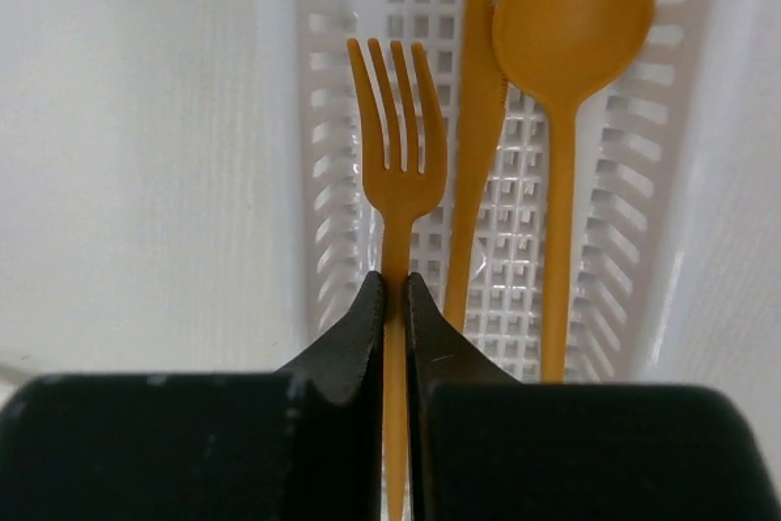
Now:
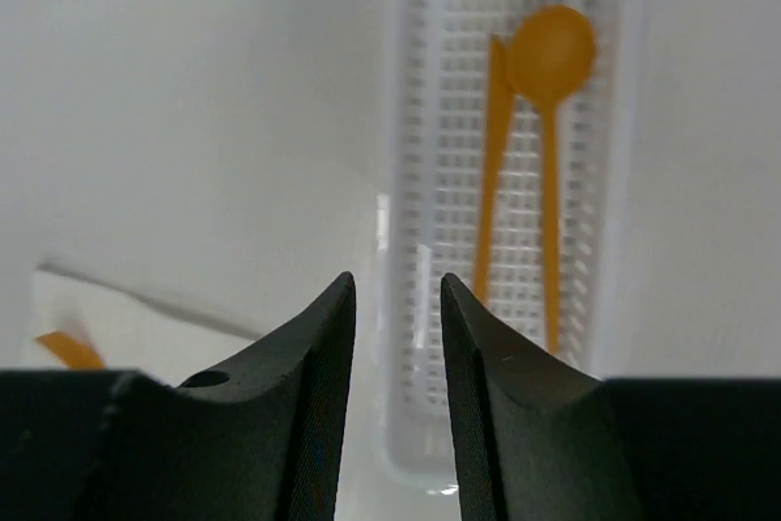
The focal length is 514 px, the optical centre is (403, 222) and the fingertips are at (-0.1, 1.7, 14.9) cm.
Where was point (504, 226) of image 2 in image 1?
[485, 280]
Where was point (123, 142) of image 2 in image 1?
out of view
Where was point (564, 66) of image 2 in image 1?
[591, 41]
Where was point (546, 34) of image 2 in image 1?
out of view
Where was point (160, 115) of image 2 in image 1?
out of view
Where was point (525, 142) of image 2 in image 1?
[524, 156]
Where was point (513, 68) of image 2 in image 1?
[504, 42]
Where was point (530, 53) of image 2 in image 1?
[533, 19]
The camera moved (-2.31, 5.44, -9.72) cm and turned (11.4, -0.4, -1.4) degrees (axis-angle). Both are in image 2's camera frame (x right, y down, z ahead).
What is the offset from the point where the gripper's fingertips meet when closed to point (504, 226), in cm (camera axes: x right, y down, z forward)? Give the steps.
In image 1: (485, 280)
Lens distortion: small
Corrected for the turn = (485, 280) rotated by (-11.4, 0.4, 1.4) degrees = (490, 390)
Shift in y = 390 − 226 = 164 px
Pixels from centre = 390 − 222 = 168 px
Depth = (focal length × move down − pixels from centre × move ahead) / shift = (514 × 5.44 − 168 × (-9.72)) / 164 = (2796.16 − (-1632.96)) / 164 = 4429.12 / 164 = 27.0 cm
Right of the camera = (x − centre x) × depth / focal length = (504 − 403) × 27.0 / 514 = 5.3 cm
Down from the camera = (y − centre y) × depth / focal length = (226 − 222) × 27.0 / 514 = 0.2 cm
Offset = (right, down, depth) − fingertips = (5.3, 0.2, 27.0) − (-0.1, 1.7, 14.9) = (5.4, -1.5, 12.1) cm
Is that point where the fingertips would close? no
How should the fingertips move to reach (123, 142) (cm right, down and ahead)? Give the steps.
In image 1: out of view, so can't triangulate
Depth by eye ≈ 29.0 cm
Right of the camera ≈ -16.0 cm
Down from the camera ≈ -4.6 cm
Offset = (right, down, depth) − fingertips = (-16.0, -4.6, 29.0) − (-0.1, 1.7, 14.9) = (-15.9, -6.3, 14.1) cm
Is that point where the fingertips would close? no
